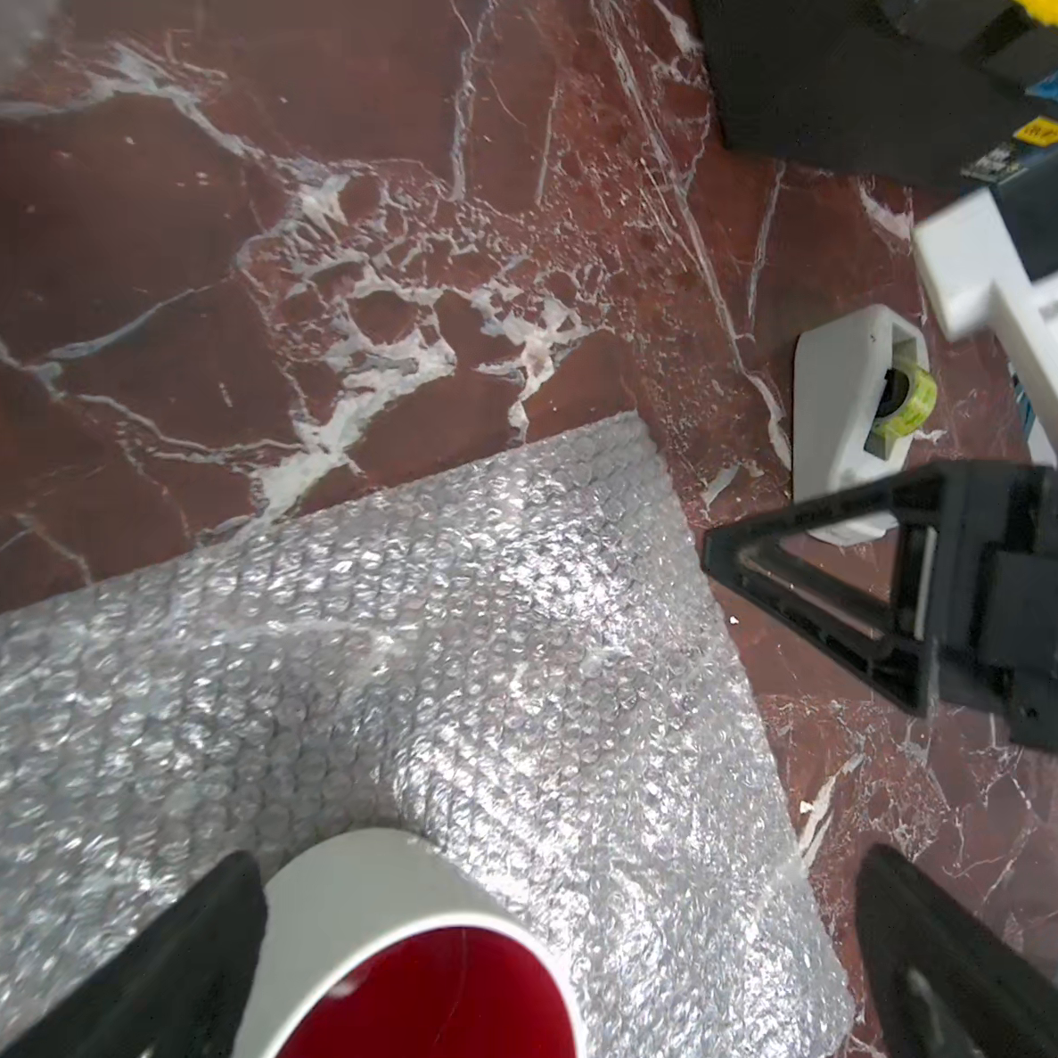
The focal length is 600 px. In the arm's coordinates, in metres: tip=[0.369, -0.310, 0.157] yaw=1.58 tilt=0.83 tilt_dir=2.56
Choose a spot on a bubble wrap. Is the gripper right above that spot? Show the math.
Bubble wrap: at (450, 659)
Going straight down, the gripper lands at: (354, 756)
Offset right in the picture ≈ 0.034 m
Offset up in the picture ≈ 0.032 m
Picture right, in the arm's axes = (cos(yaw), sin(yaw)) = (cos(1.58), sin(1.58)) = (-0.009, 1.000)
Picture up, in the arm's axes = (-sin(yaw), cos(yaw)) = (-1.000, -0.009)
Move = offset right * picture right + offset up * picture up = 0.034 * (-0.009, 1.000) + 0.032 * (-1.000, -0.009) = (-0.032, 0.034) m
New position = tip + move = (0.369, -0.310) + (-0.032, 0.034) = (0.337, -0.276) m
Length of the move = sqrt((-0.032)^2 + 0.034^2) = 0.047 m
Lined up (within 0.02 m)? 0.047 >= 0.02, so no
